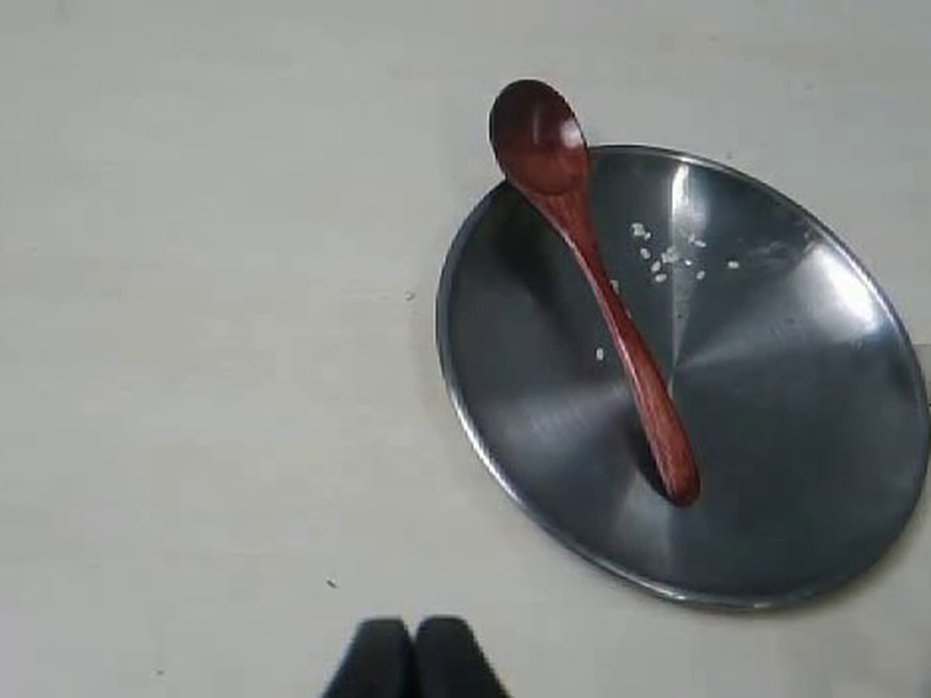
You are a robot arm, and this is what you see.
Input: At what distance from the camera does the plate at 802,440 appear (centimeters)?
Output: 38.0
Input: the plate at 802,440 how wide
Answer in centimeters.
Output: 20.0
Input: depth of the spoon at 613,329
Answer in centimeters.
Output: 36.8
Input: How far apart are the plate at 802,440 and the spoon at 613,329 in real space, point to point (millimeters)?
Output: 87
